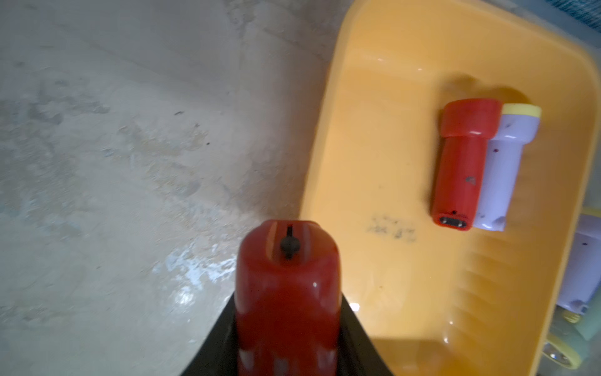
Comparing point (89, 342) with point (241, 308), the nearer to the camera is point (241, 308).
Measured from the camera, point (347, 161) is 8 inches away.
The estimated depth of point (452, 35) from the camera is 7 inches.
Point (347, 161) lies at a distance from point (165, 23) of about 8 inches.
